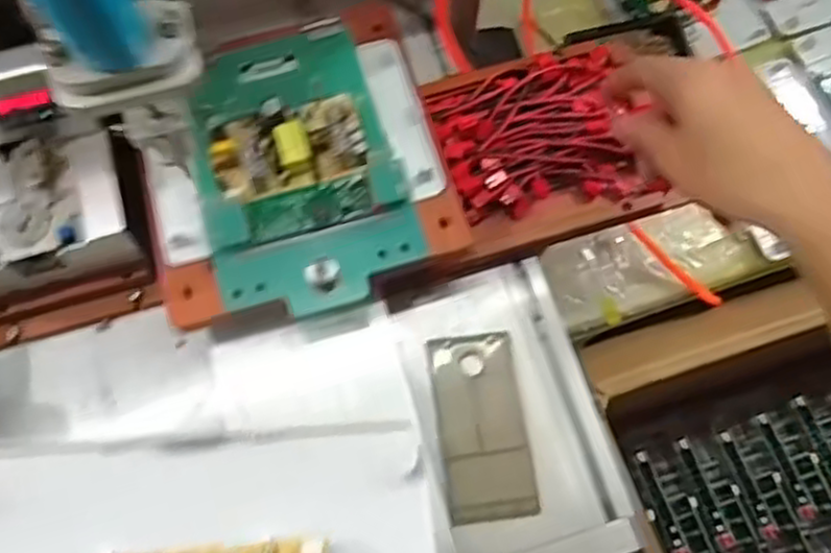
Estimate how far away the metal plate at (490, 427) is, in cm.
50.5
